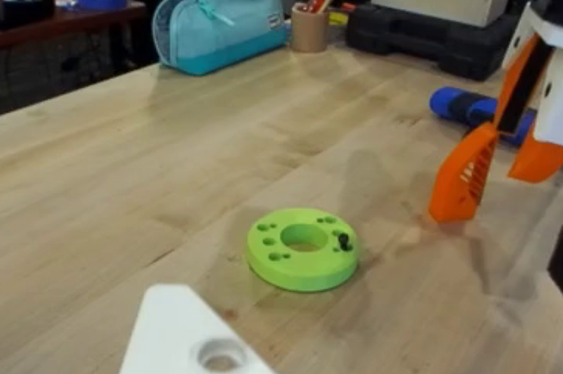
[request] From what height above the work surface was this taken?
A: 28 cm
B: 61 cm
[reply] A
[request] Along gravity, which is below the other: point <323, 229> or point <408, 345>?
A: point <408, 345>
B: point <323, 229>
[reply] A
